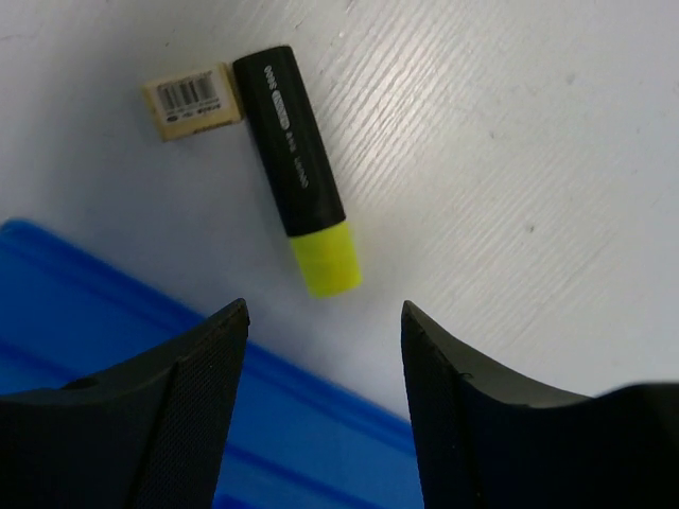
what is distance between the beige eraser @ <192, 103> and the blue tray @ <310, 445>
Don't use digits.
six inches

